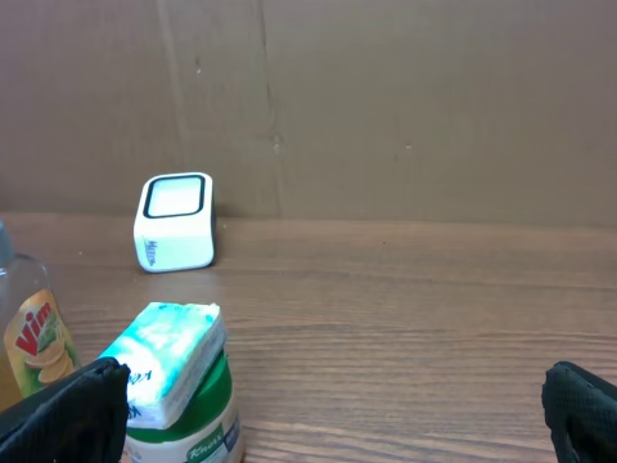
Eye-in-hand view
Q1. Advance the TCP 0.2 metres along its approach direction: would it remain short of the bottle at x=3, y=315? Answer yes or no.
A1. no

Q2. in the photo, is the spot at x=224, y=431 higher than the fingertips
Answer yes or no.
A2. no

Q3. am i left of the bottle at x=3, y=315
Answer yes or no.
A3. no

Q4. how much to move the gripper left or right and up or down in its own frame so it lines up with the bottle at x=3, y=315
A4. 0.209 metres left, 0.080 metres down

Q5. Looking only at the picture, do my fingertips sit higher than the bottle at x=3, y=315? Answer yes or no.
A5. no

